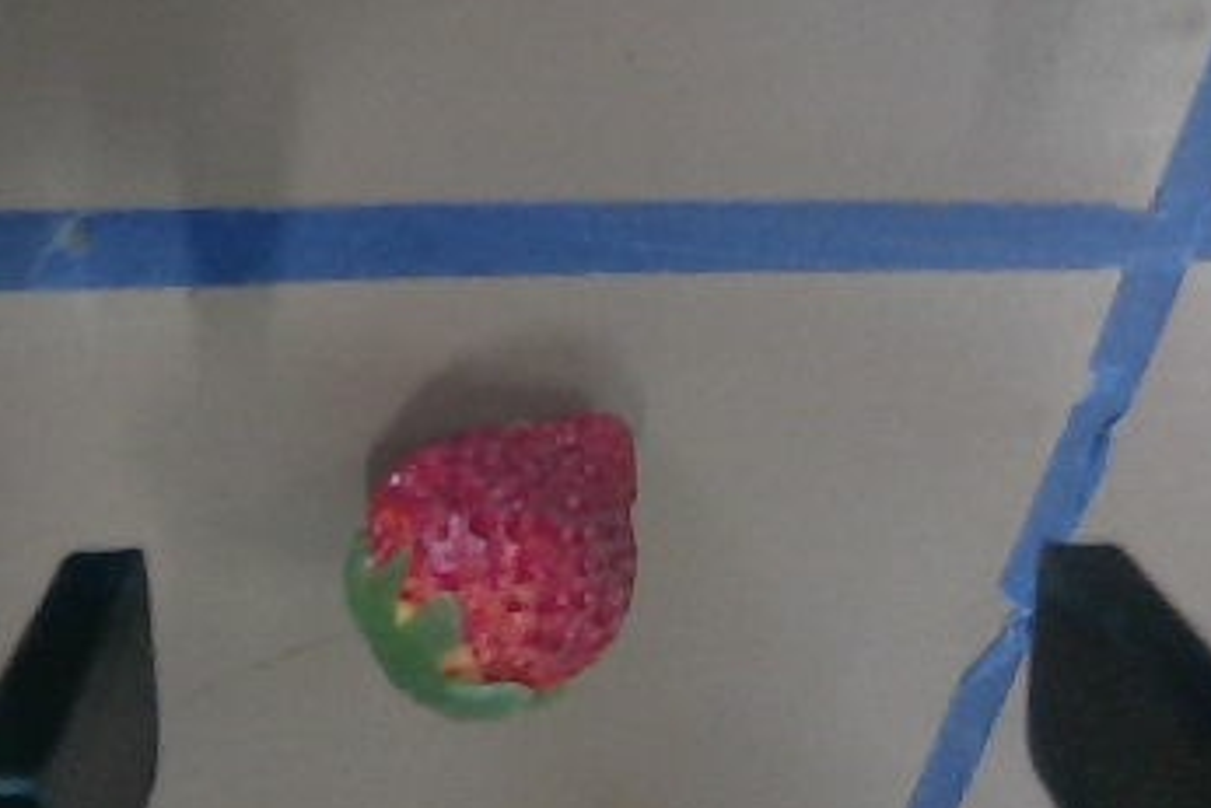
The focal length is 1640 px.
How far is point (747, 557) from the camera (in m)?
0.221
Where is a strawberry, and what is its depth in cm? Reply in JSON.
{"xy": [495, 554], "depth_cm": 17.6}
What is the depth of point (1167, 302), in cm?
21.8
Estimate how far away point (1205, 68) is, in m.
0.200
